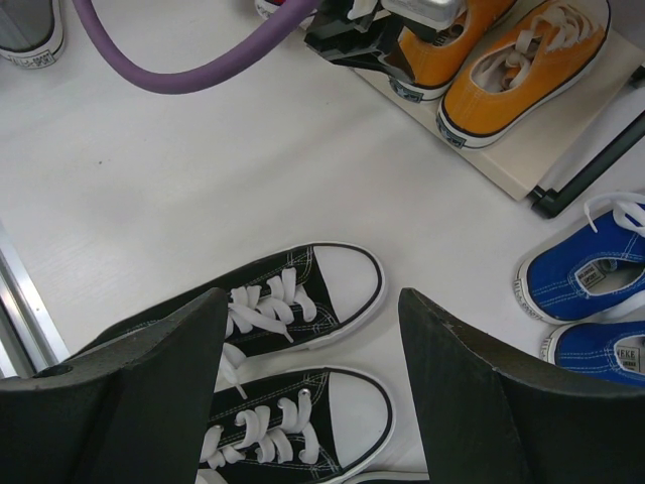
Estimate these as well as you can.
If someone blew on the orange shoes seen at column 524, row 56 from the side facing away from the middle of the photo, which way would it drift in the image, right or left?
Left

Would a gripper moving from the blue shoes seen at column 573, row 276 to the black shoes seen at column 348, row 281 need to go leftward in the frame?
Yes

Leave the rightmost of the two items and take the other. Which one gets taken, the orange shoes seen at column 524, row 56 or the black shoes seen at column 348, row 281?
The black shoes

